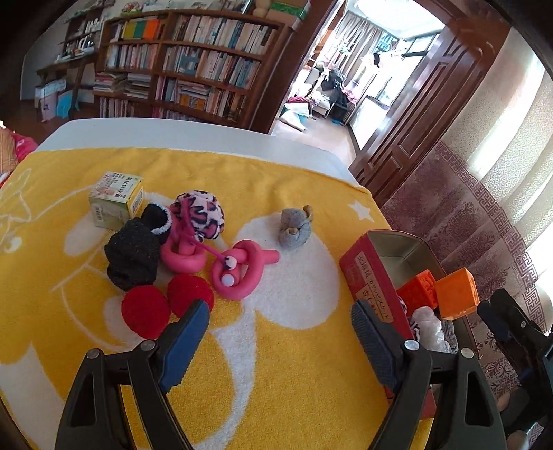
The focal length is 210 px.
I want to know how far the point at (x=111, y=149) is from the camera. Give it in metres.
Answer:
approximately 0.251 m
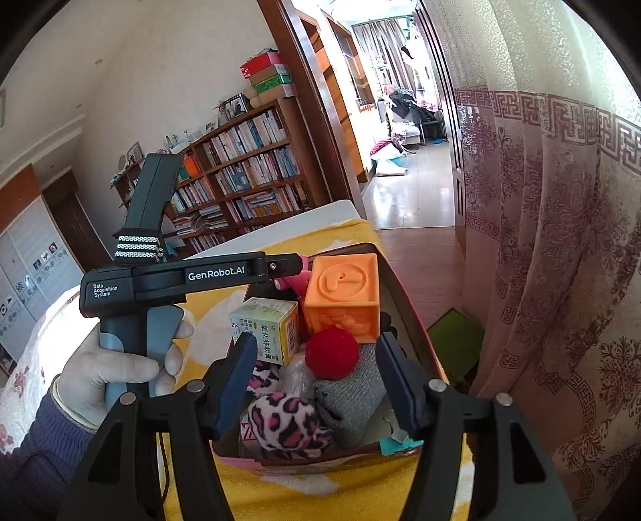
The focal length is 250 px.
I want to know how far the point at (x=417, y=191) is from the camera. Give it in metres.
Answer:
approximately 2.228 m
